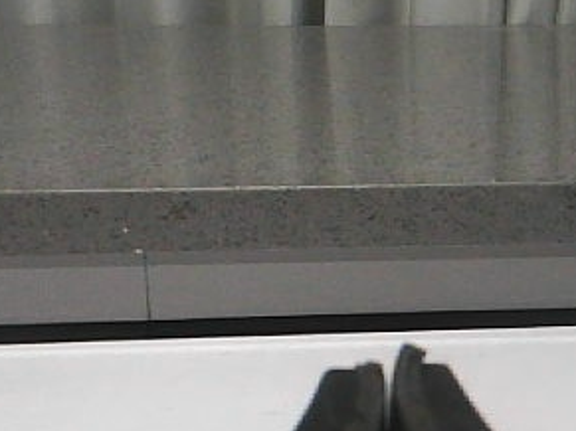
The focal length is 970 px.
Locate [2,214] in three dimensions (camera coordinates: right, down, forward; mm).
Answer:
(-159, -1, 566)

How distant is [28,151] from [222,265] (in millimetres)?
156

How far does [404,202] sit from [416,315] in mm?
79

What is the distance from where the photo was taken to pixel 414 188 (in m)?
0.557

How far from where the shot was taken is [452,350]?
1.851ft

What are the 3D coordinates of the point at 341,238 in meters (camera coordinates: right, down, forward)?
(0.031, 0.013, 0.568)

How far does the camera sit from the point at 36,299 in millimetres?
588

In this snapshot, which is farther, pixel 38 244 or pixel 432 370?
pixel 38 244

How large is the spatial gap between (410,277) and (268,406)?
0.125 meters

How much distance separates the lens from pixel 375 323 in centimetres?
59.6

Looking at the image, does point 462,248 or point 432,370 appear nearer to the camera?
point 432,370

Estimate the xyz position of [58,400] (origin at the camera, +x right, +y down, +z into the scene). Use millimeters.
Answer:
(-120, 98, 530)

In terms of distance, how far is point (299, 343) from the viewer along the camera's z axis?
22.87 inches

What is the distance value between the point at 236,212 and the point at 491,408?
0.181 meters

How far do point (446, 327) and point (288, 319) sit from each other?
99 millimetres

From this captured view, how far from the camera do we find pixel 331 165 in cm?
59.7

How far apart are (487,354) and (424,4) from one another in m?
0.686

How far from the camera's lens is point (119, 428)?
503 millimetres

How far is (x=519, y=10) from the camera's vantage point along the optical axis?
1.151 metres

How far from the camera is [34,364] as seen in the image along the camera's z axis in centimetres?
56.8
